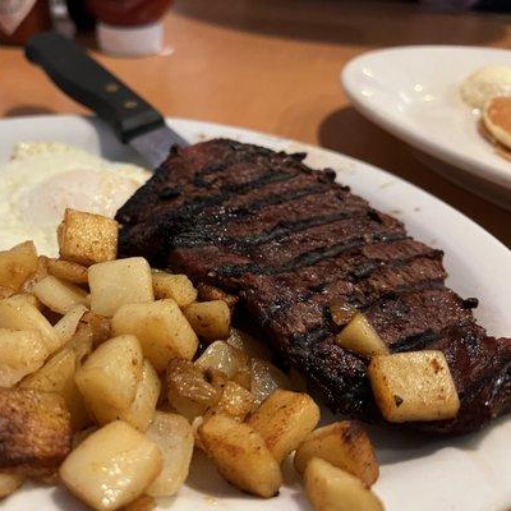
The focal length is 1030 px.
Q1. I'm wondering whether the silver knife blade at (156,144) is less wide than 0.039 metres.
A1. yes

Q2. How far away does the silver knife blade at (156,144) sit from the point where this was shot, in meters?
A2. ~0.498 metres

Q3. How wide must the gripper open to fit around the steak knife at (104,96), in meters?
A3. ~0.020 metres

